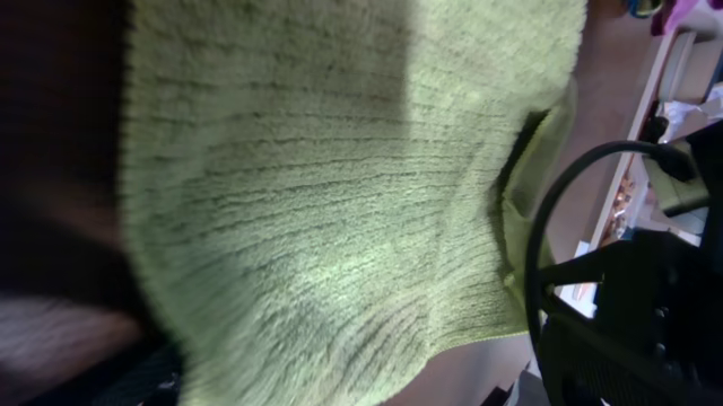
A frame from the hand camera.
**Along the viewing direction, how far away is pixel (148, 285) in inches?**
~3.3 inches

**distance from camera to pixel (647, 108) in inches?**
~38.8 inches

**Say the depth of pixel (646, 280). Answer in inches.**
~5.9 inches

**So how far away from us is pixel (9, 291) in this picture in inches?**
~2.7 inches

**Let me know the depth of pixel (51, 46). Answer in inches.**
~2.4 inches

